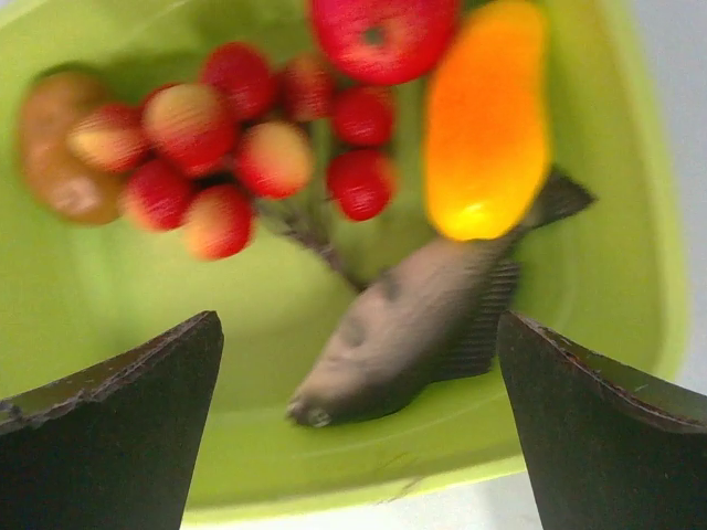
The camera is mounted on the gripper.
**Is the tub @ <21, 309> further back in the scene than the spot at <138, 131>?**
Yes.

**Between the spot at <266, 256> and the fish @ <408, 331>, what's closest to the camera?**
The fish @ <408, 331>, I think.

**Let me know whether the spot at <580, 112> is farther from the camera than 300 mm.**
No.

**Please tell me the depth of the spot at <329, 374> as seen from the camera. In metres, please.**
Approximately 0.258 m.

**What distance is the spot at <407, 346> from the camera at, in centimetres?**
The spot at <407, 346> sits about 25.0 cm away.

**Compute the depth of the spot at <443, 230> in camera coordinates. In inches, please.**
Looks like 9.4 in.

